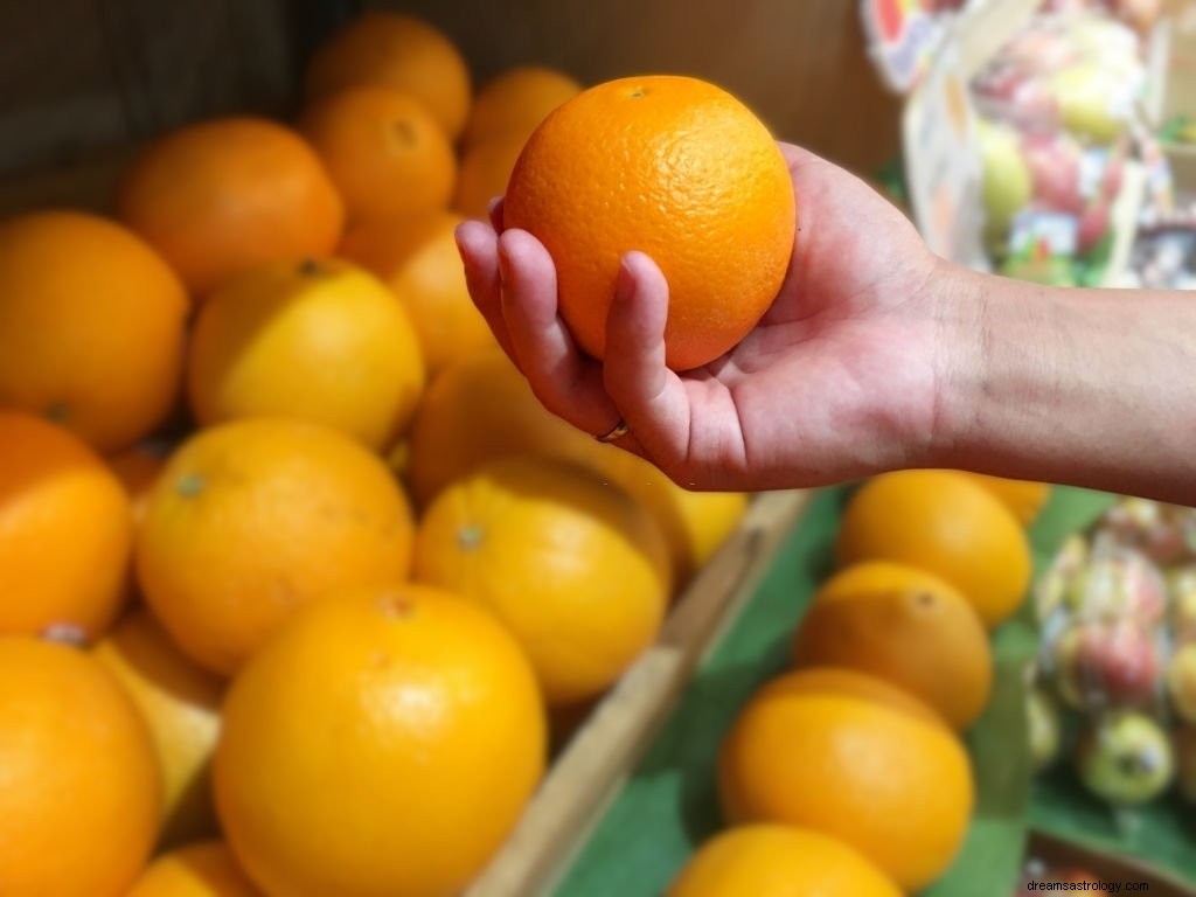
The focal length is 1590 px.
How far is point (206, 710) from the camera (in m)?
0.649
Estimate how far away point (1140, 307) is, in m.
0.556
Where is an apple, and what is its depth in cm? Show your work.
Position in the image: (1126, 758)
Endpoints: (1077, 751), (1175, 766)
Apparent size = √((1175 - 1077)² + (766 - 751)²) = 99 px
Actual size ≈ 5.3 cm
Depth = focal length · actual size / apparent size = 1590 · 5.3 / 99 = 85.1 cm
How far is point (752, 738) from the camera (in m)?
0.694
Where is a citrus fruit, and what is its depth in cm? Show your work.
Position in the image: (659, 207)
Endpoints: (544, 120), (774, 293)
Apparent size = √((774 - 544)² + (293 - 120)²) = 288 px
Actual size ≈ 8.6 cm
Depth = focal length · actual size / apparent size = 1590 · 8.6 / 288 = 47.5 cm
